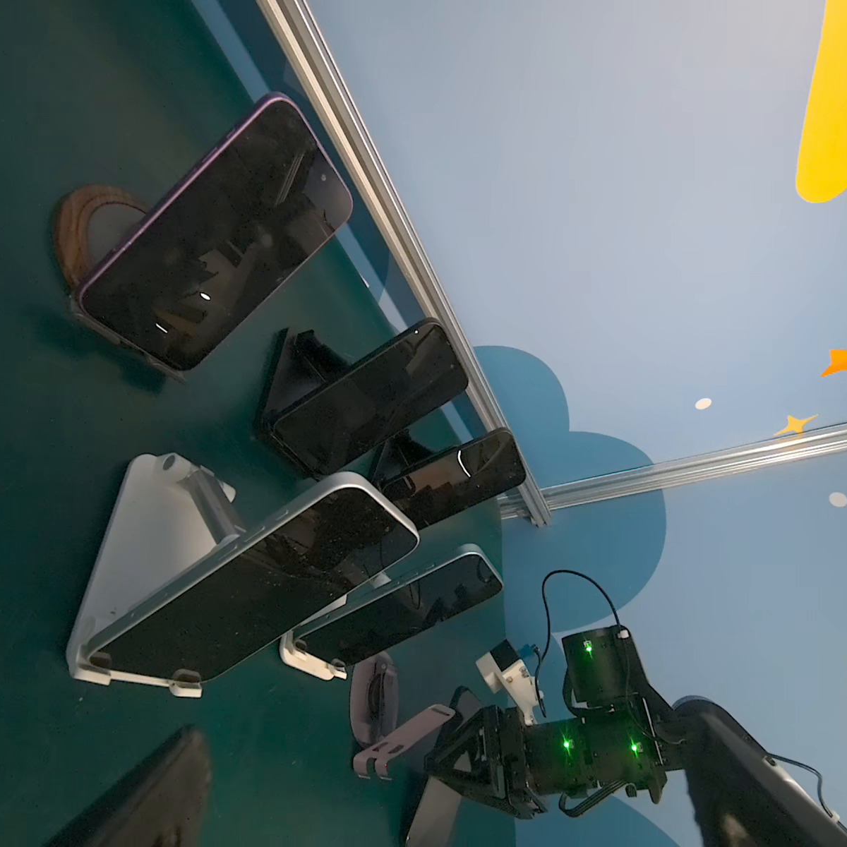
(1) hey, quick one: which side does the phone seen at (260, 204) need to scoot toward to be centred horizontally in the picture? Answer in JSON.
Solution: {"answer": "right"}
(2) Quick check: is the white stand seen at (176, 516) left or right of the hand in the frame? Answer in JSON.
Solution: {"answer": "left"}
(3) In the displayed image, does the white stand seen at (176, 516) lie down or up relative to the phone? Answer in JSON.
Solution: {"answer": "down"}
